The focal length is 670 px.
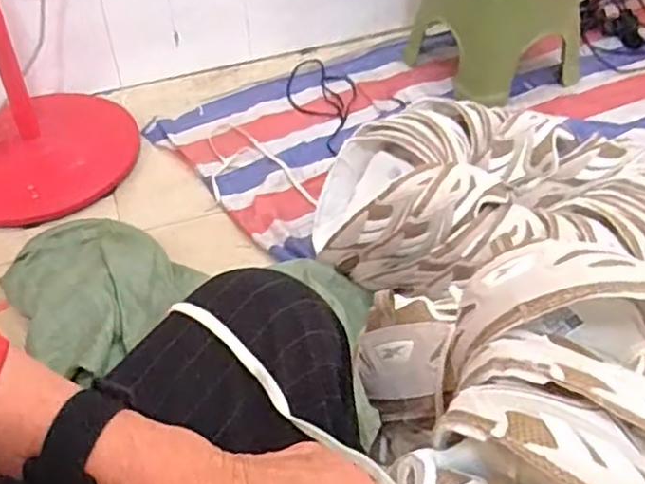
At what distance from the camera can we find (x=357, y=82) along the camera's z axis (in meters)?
1.523

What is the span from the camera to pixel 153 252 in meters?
1.099

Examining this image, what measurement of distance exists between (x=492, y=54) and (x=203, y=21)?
0.641m

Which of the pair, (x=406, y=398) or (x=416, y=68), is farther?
(x=416, y=68)

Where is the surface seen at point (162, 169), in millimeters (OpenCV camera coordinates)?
(-315, -143, 1287)

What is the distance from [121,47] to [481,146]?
0.878 metres

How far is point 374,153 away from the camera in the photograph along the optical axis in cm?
108.5

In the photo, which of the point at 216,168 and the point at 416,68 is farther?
the point at 416,68

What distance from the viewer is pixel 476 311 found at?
497 mm

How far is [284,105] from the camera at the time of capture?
1.462 meters

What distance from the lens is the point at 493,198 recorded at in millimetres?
901

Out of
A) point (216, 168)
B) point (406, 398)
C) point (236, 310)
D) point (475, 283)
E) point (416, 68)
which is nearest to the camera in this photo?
point (236, 310)

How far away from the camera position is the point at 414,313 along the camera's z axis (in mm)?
567

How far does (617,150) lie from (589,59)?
0.555 meters

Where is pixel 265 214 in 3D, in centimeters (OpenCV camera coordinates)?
(-10.4, -4.8, 118.6)

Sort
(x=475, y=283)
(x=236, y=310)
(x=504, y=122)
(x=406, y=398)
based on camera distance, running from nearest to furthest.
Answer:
(x=236, y=310) < (x=475, y=283) < (x=406, y=398) < (x=504, y=122)

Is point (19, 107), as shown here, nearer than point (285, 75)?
Yes

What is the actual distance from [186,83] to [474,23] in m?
0.668

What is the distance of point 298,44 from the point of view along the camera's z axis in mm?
1674

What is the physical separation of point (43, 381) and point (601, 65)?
1.475 meters

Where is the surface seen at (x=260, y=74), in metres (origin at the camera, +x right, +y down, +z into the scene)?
(-0.152, -0.401, 1.599)

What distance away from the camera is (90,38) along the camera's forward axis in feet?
4.762

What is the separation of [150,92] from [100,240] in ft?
1.943
